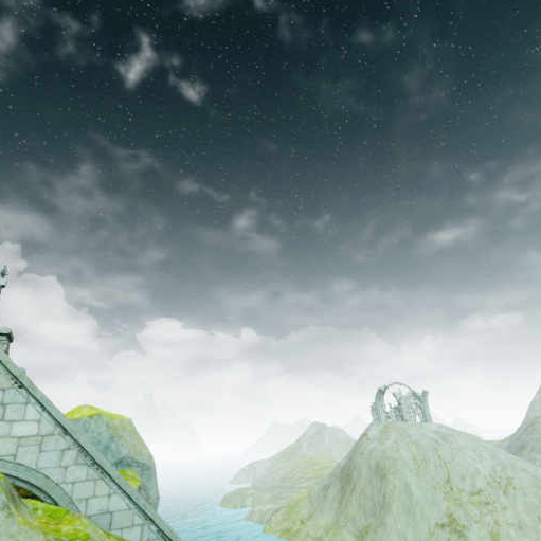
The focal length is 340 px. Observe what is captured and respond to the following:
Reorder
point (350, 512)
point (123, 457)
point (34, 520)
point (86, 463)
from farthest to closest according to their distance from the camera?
point (350, 512)
point (123, 457)
point (86, 463)
point (34, 520)

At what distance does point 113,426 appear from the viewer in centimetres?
1263

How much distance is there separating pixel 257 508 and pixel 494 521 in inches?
1047

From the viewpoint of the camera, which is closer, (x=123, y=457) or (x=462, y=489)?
(x=123, y=457)

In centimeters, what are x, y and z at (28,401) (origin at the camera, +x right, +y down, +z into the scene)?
(-612, 337, 869)

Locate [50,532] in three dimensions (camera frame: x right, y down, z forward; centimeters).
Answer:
(-428, 514, 658)

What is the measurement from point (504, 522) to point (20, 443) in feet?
95.5

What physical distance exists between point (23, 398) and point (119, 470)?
5.10 meters

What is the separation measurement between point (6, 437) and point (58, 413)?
1.09 metres

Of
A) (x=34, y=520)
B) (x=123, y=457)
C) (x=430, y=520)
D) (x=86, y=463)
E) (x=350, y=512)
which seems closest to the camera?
(x=34, y=520)

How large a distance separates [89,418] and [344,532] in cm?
2405

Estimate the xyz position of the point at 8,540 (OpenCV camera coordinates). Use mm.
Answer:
(-4529, 4721, 5870)

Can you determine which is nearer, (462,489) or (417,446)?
(462,489)

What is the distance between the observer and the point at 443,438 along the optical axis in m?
27.8

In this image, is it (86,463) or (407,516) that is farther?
(407,516)

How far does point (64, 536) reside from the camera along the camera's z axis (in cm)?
658

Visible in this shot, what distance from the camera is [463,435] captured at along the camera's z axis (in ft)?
91.5

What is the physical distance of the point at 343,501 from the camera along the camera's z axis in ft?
93.2

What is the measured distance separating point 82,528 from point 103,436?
532 cm

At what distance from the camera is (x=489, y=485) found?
24.0m

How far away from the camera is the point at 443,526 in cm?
2278

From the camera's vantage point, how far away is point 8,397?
855 cm

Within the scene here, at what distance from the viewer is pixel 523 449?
30.6m
